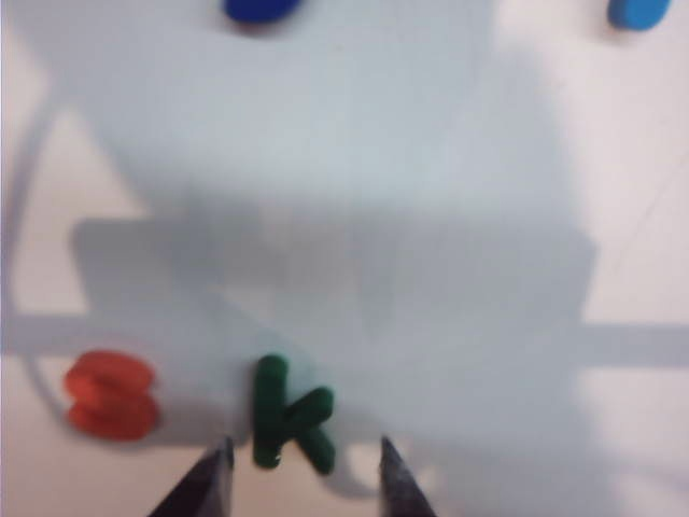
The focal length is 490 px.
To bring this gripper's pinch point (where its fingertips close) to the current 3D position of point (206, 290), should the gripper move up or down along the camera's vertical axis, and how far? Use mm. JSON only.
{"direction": "up", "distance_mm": 30}

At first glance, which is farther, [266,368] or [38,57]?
[266,368]

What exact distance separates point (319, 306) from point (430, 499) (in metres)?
0.068

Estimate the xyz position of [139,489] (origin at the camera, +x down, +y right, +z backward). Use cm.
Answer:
(6.2, -5.7, -13.2)

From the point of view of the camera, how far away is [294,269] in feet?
0.328

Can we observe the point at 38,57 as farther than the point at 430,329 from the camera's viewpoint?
No

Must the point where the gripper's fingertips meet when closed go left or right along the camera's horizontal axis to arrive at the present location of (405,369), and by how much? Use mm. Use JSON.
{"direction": "right", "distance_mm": 21}

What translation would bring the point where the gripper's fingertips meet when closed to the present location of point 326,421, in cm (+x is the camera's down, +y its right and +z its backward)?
(0.3, 0.3, -2.4)

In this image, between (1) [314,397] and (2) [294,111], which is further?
(1) [314,397]

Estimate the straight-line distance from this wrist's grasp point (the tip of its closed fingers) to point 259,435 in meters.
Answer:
0.025

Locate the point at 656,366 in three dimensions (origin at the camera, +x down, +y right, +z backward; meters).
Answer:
(0.025, 0.069, -0.112)

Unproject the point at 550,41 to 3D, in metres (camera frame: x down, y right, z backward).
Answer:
(-0.035, 0.032, -0.079)

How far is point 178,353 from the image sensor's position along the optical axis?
0.110 meters

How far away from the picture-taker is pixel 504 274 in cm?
10.1

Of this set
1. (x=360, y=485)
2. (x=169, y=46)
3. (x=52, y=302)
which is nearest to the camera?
(x=169, y=46)

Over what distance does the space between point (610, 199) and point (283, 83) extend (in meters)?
0.064

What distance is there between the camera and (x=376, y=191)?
0.092 metres

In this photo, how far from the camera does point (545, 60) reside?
81mm

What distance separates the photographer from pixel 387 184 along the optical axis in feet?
0.300

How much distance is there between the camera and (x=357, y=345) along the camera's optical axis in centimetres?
10.9

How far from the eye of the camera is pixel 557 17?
78 millimetres

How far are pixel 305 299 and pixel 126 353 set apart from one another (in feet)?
0.141

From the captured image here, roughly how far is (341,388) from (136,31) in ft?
0.271

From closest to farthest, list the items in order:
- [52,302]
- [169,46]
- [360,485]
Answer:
[169,46] → [52,302] → [360,485]

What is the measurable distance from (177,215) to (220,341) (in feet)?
0.101

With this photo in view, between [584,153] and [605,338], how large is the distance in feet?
0.144

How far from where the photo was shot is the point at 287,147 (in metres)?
0.088
